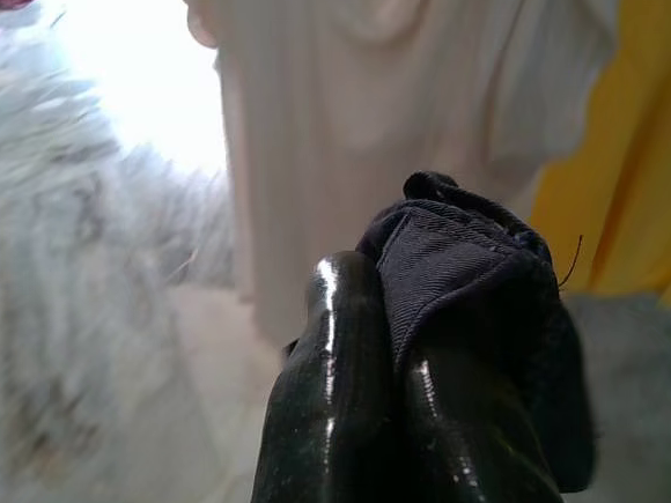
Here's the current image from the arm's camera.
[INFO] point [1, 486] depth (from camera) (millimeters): 787
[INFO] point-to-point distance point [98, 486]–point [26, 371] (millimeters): 269
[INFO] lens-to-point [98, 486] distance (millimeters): 772
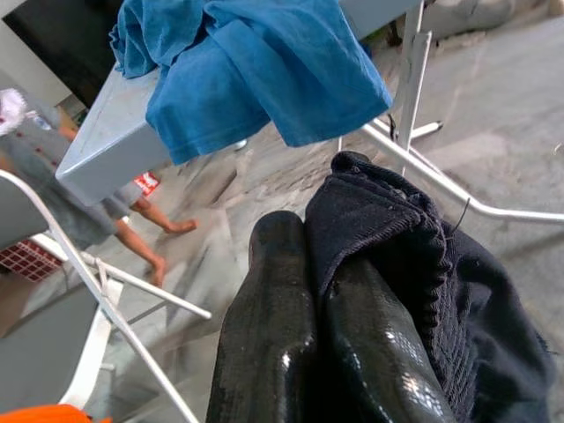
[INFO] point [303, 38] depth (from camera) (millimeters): 286
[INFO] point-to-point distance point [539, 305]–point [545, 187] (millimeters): 329
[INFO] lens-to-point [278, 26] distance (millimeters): 286
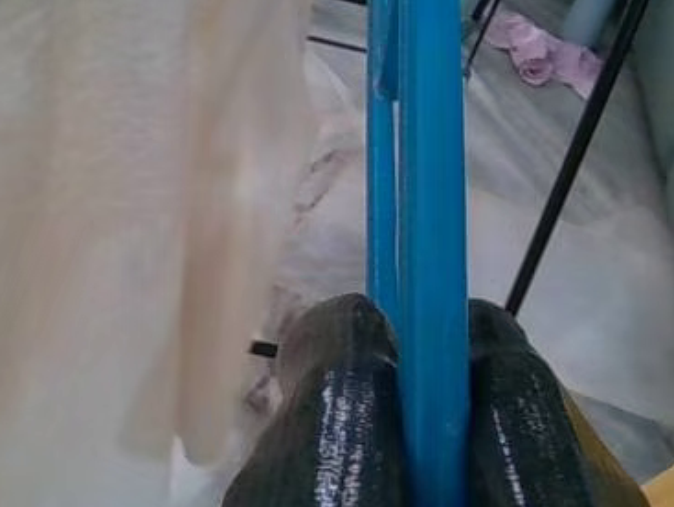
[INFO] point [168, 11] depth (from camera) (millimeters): 255
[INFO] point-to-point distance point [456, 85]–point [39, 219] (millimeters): 206
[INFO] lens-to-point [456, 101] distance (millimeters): 84
